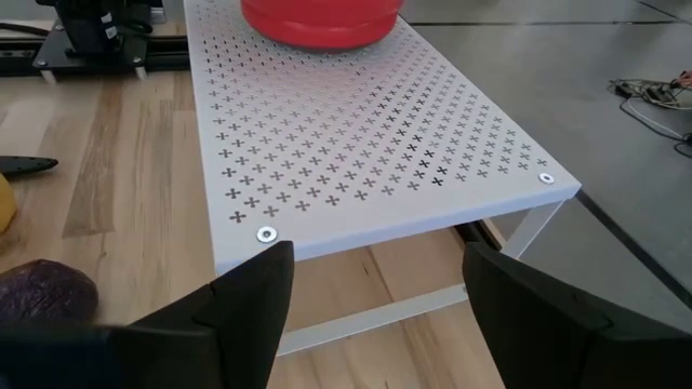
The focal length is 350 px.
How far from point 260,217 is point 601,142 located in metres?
2.536

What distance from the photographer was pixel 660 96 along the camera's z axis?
8.606 ft

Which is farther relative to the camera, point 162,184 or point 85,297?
point 162,184

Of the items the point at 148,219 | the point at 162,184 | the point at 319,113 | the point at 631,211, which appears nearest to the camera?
the point at 319,113

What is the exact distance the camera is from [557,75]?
2.711 m

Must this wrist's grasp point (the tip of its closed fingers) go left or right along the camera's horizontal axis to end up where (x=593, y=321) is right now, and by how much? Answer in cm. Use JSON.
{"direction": "right", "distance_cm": 3.2}

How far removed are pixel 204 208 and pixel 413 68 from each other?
0.763 ft

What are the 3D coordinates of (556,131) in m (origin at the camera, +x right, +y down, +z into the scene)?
(1.291, -0.400, 2.147)

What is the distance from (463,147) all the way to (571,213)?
173.1cm

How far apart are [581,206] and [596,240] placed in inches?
8.04

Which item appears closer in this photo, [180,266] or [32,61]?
[180,266]

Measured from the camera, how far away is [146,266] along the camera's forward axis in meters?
0.292

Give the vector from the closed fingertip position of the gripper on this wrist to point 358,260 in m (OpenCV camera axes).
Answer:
(0.000, 0.040, 0.210)

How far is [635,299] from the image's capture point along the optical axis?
52.97 inches

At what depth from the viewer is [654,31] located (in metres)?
3.675

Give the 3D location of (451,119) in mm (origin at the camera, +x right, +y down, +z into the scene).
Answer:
(73, -54, 246)

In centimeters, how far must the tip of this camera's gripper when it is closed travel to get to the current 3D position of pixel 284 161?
10.5

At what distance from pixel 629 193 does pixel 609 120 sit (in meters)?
0.772

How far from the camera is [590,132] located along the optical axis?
2.180 metres

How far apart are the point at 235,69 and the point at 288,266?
21.0cm

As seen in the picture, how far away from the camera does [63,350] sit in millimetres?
35

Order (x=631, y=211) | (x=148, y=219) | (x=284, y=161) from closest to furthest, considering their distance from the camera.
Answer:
(x=284, y=161)
(x=148, y=219)
(x=631, y=211)

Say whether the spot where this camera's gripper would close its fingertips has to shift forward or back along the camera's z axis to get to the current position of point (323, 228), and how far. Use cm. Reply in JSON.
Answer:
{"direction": "forward", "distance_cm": 5.8}

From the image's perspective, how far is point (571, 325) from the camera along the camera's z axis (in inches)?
2.43

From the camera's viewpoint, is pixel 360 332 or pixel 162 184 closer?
pixel 360 332

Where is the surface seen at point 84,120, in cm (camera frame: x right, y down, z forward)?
(-31.0, -9.0, 41.3)

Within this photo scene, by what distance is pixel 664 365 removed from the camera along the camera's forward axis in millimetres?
46
